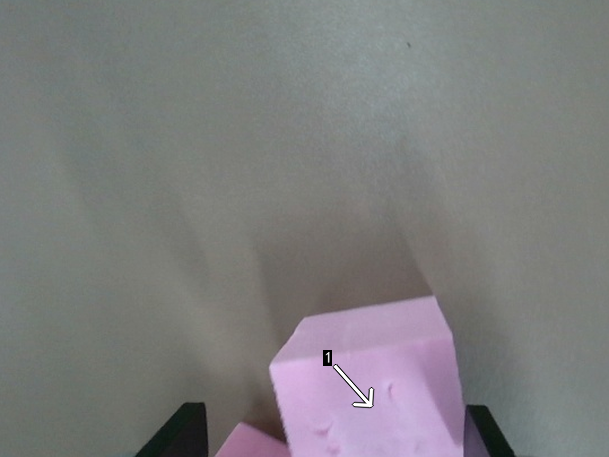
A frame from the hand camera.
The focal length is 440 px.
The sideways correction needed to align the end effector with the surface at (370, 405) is 0.5 inches right.
